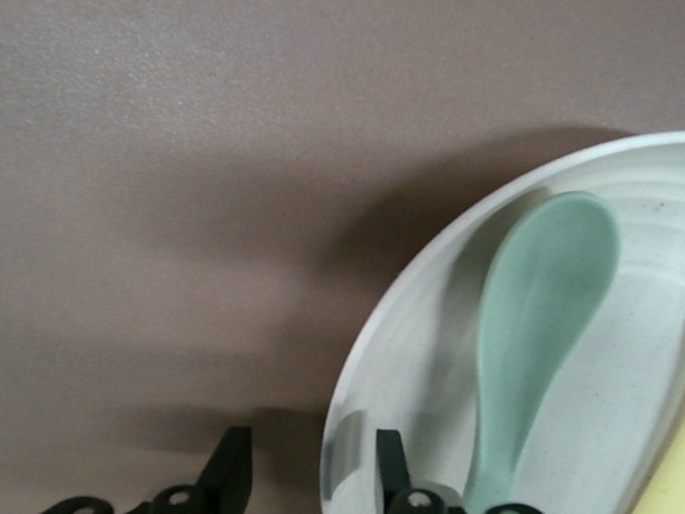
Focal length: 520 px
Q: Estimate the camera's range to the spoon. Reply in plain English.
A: Measured from the camera, the spoon is 6.1 inches away.
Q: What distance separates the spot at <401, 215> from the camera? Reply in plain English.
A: The distance from the camera to the spot at <401, 215> comes out to 6.3 inches.
